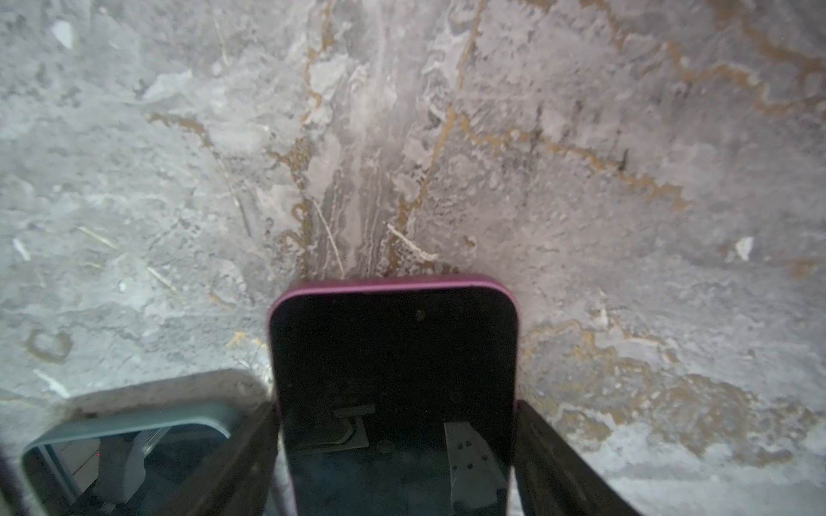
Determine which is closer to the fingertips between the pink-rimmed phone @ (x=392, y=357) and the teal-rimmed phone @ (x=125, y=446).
The pink-rimmed phone
